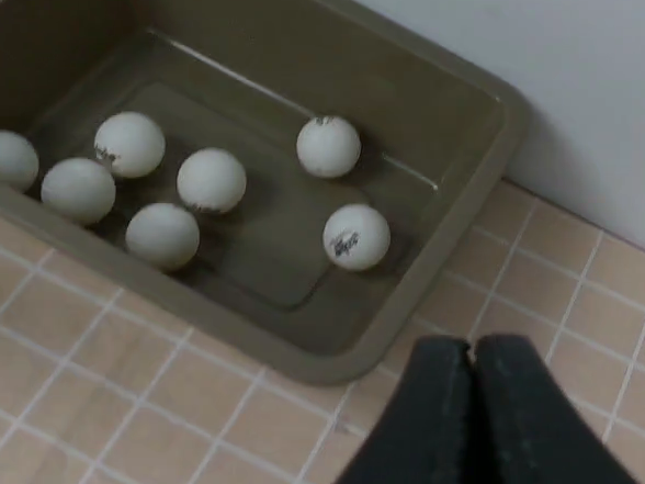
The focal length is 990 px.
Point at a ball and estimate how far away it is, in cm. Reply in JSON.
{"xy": [355, 229], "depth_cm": 57.9}
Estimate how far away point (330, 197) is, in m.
0.632
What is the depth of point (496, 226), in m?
0.644
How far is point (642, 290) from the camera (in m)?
0.637
